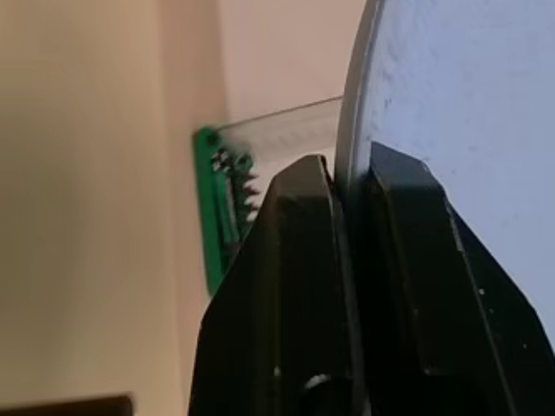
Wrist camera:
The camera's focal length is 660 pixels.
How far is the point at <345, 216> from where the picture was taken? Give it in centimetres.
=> 8.2 cm.
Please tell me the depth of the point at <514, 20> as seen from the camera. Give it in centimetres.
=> 12.4 cm.
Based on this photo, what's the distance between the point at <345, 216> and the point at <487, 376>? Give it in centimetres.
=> 2.7 cm.
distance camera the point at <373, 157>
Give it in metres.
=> 0.084 m.
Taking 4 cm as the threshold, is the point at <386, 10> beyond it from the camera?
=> Yep.
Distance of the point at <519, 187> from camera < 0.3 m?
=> Yep.
